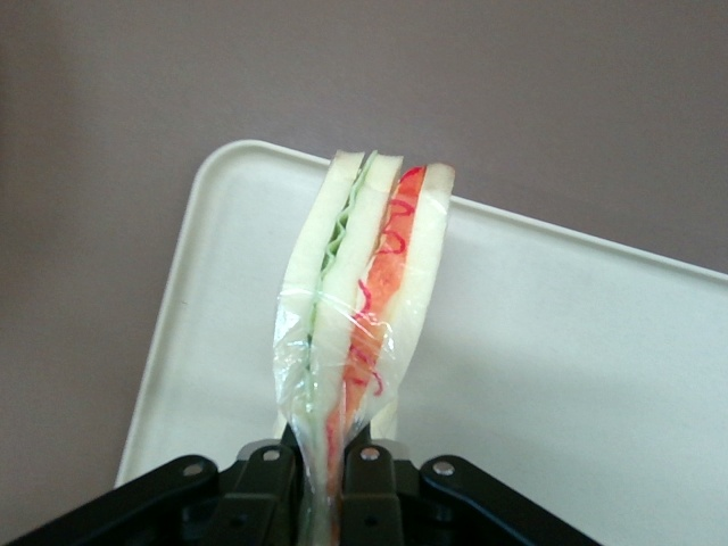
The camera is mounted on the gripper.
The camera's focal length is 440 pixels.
Not the pixel distance, the real one: how far is the surface at (x=208, y=168) from the surface at (x=14, y=224)?

roughly 137 millimeters

In this picture, how far from the camera is the surface at (x=29, y=193)?

roughly 277 millimeters

What's the distance to the surface at (x=14, y=224) from the camera position?

roughly 278 millimeters

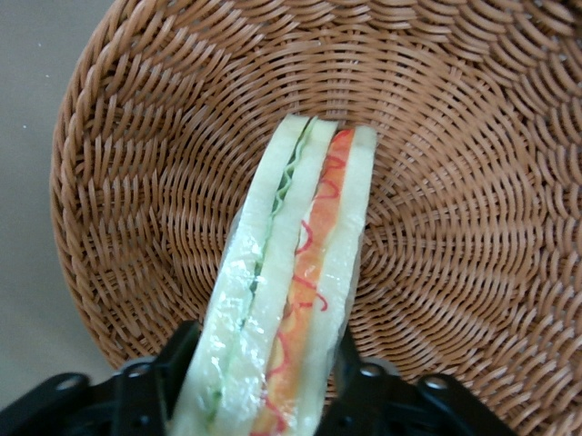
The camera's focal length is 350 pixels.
Not the pixel distance, the real one: how far is the surface at (x=235, y=20) from the surface at (x=56, y=300)?

roughly 242 millimeters

In this picture, how far from the camera is the surface at (x=141, y=372)?

roughly 111 millimeters

What's the distance to the surface at (x=56, y=300) from the camera position?

roughly 269 millimeters

